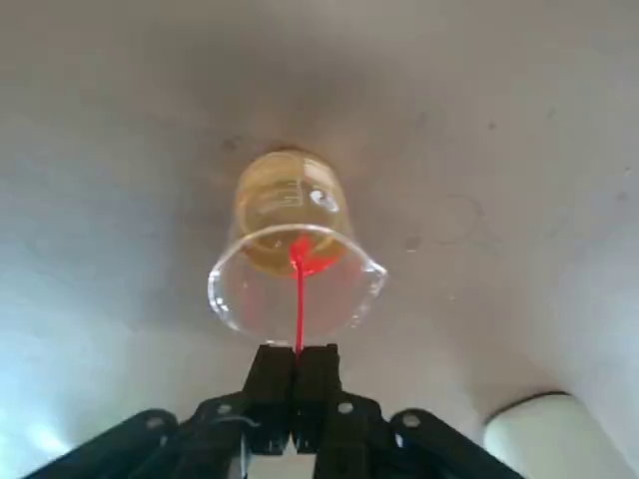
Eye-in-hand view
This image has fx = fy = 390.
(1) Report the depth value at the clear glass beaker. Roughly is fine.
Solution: roughly 7 inches
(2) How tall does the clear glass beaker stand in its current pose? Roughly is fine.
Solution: roughly 4 inches
